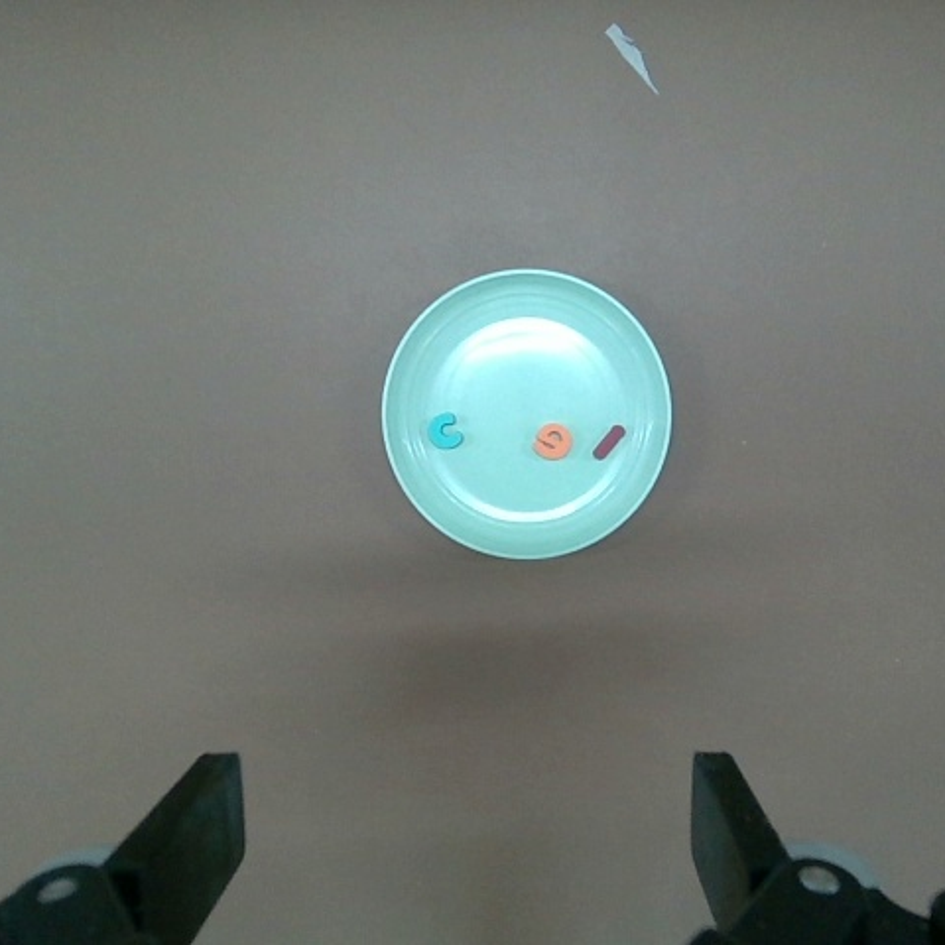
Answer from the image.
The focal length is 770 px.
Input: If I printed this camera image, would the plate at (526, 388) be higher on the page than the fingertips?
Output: Yes.
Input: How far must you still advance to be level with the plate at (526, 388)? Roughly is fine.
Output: The forward distance from the fingertips along the gripper's axis to the plate at (526, 388) is 38 cm.
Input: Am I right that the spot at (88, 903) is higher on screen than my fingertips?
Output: No.
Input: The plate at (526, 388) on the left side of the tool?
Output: no
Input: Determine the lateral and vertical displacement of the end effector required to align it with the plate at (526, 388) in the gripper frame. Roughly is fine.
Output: To center the plate at (526, 388) on the tool axis, the gripper moves 2 cm to the right and 9 cm up.
